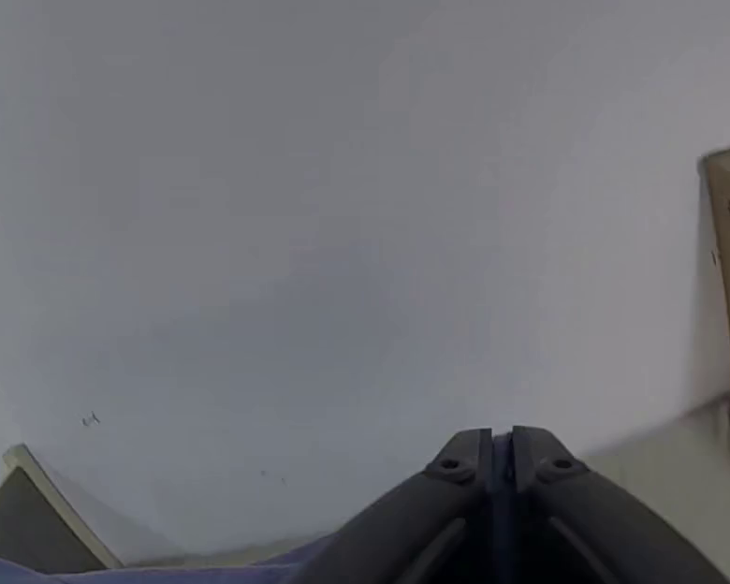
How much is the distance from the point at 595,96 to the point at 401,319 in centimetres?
About 47.0 centimetres.
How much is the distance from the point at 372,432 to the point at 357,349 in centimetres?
About 18.0 centimetres.
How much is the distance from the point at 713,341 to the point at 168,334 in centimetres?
About 100.2 centimetres.
